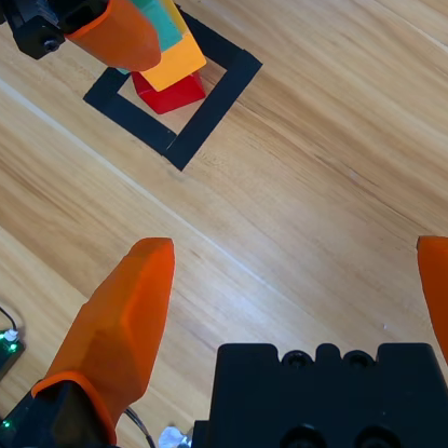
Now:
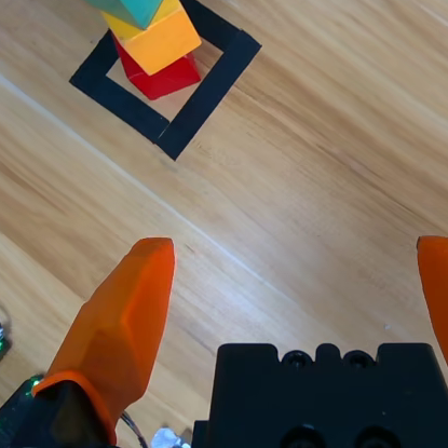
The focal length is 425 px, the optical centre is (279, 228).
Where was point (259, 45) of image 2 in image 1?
[260, 64]
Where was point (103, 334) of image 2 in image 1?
on the gripper
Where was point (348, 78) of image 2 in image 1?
[343, 92]
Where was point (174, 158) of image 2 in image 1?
[180, 168]
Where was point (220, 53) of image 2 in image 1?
[224, 71]
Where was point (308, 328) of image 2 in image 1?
[308, 329]
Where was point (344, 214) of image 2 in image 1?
[342, 220]
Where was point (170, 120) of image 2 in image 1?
[176, 133]
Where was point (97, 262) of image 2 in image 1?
[107, 267]
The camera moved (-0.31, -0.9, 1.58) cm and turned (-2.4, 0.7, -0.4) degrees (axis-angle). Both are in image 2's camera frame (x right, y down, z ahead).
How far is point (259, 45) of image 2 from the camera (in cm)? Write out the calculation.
Match in image 1: (260, 64)
Lens distortion: small
Without the rotation = (260, 64) rotated by (2.4, -0.7, 0.4) degrees = (256, 43)
Disparity in x = 256 - 259 = -3 px, too small to triangulate
Depth: about 29.8 cm
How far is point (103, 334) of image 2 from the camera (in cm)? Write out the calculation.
Match in image 1: it moves with the camera, so can't triangulate
Depth: about 8.8 cm
